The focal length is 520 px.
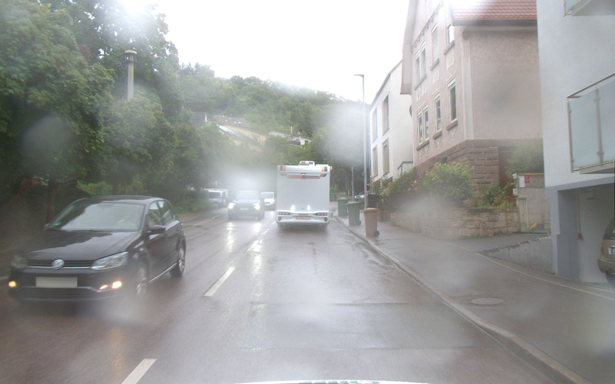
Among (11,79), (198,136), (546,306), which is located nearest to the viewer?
(546,306)

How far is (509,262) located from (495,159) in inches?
335

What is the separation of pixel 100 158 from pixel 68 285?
1125 cm

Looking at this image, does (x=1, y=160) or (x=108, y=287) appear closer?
(x=108, y=287)

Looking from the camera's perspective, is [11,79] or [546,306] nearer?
[546,306]

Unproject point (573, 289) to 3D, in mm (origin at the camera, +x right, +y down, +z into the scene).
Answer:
(3800, 1402, 7542)

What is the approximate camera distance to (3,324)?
21.2ft

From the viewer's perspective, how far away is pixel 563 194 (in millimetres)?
12048

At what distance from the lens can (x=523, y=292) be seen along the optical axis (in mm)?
7503

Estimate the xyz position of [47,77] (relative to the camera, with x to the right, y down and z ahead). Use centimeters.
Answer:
(-521, -209, 1015)

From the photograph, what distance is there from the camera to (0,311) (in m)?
6.72

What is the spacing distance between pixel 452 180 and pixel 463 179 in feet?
1.41

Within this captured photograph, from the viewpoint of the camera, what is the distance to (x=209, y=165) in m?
34.5

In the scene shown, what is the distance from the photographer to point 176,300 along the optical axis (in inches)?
290

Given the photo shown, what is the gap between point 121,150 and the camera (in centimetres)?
1944

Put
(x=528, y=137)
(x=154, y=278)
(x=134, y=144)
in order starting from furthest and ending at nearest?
(x=134, y=144)
(x=528, y=137)
(x=154, y=278)

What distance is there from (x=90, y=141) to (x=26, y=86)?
5.23m

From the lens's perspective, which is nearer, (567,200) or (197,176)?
(567,200)

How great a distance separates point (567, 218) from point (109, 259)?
10.0 metres

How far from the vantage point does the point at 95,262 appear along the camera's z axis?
6.97 metres

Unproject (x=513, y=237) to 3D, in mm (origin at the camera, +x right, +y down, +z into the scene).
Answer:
(5273, 1208, 13553)

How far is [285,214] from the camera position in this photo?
823 inches

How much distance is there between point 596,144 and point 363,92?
23.0 meters
